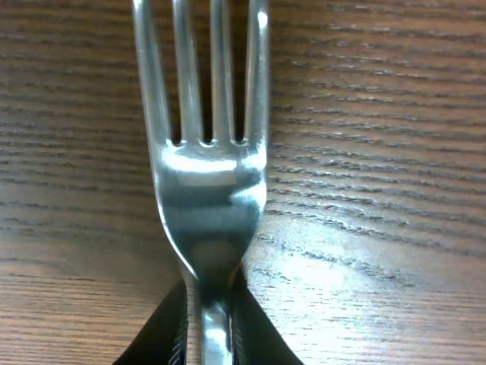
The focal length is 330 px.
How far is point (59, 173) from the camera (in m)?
0.08
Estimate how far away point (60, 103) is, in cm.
7.3
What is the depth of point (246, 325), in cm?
6.9
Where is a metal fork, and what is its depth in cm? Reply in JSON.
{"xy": [208, 172], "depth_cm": 7.7}
